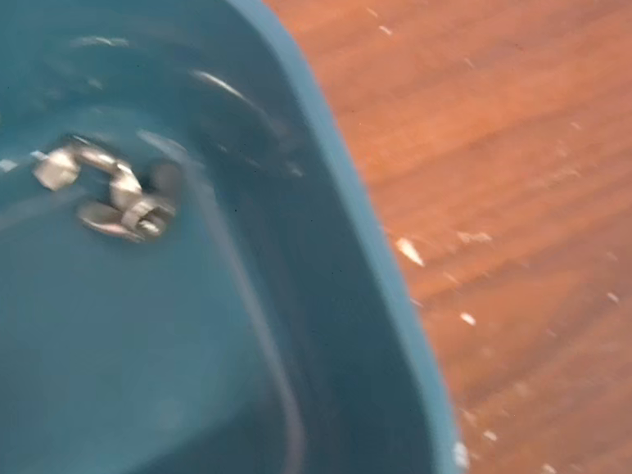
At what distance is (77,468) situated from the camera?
14.7 cm

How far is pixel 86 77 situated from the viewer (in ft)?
0.510

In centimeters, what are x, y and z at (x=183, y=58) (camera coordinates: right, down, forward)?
(-3.8, -4.6, 15.5)

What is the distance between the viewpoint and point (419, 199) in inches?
8.41

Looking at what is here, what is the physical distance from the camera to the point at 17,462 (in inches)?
5.55

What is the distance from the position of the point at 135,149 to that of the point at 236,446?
0.094 m

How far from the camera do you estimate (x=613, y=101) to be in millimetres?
253

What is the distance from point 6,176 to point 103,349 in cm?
5.9

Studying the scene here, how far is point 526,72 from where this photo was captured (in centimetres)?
24.2

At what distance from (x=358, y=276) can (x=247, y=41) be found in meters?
0.059

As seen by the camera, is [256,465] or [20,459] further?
[256,465]

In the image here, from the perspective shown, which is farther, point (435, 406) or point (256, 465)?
point (256, 465)

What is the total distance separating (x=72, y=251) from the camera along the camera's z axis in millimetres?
159

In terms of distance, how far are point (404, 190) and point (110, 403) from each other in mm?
123

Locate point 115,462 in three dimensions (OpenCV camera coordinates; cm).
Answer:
(-6.0, 6.4, 15.2)

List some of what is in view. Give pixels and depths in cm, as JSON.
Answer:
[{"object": "storage box", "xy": [357, 316], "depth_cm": 14.3}]

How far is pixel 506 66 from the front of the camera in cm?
23.9

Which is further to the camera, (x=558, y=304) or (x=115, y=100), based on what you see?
(x=558, y=304)
